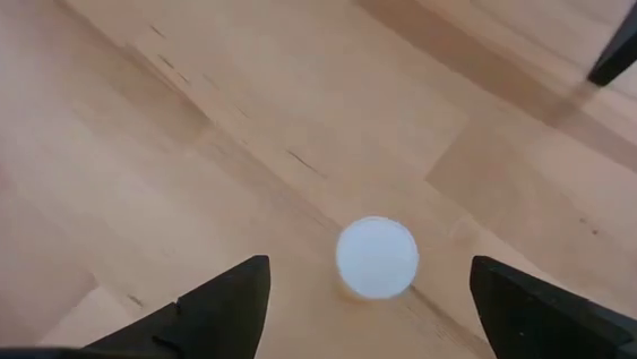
Q1. Would the upright white-capped vial go between two walls 1 centimeter apart? Write 1 for yes and 0 for no.
A1. 0

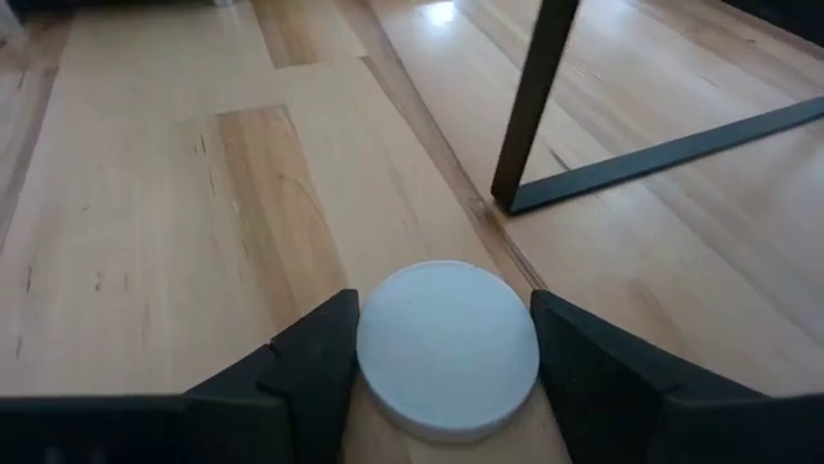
Q2. Would the white-capped vial go between two walls 6 centimeters apart? Write 1 for yes and 0 for no.
A2. 1

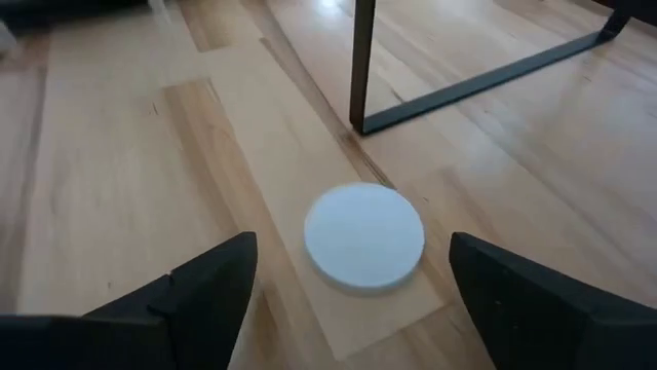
Q3. Would the white-capped bottle go between two walls 6.4 centimeters apart? Write 1 for yes and 0 for no.
A3. 1

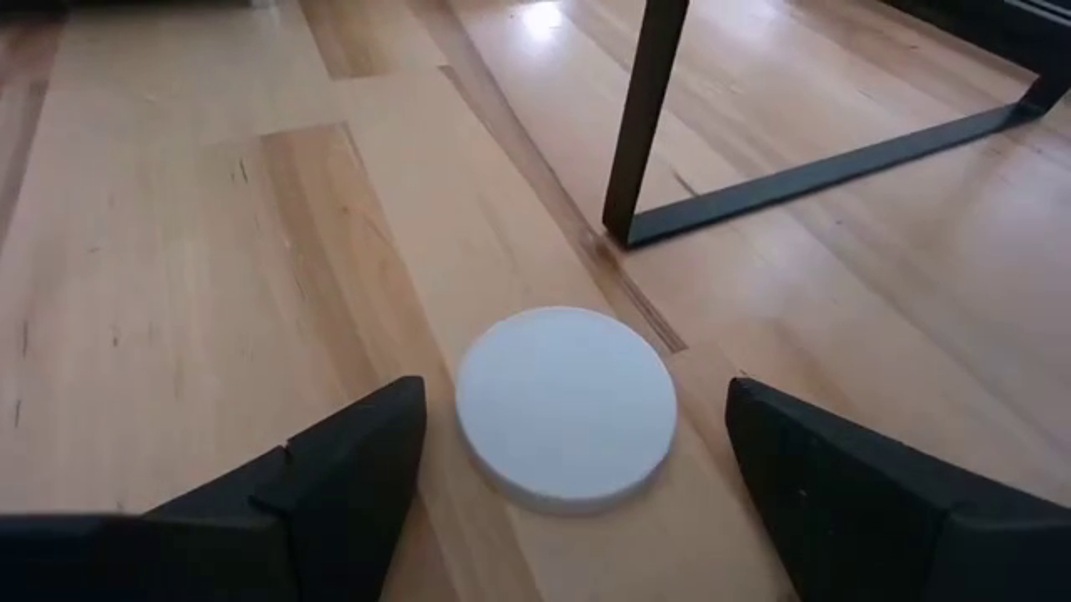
Q4. Would the white round cap go between two walls 6 centimeters apart? Write 1 for yes and 0 for no.
A4. 1

